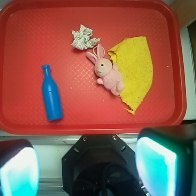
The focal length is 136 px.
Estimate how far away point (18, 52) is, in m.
0.286
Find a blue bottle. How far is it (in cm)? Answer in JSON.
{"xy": [52, 94], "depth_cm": 25.8}
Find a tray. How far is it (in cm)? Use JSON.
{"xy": [26, 36], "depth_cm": 28.8}
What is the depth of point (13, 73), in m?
0.283
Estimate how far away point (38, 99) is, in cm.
28.2
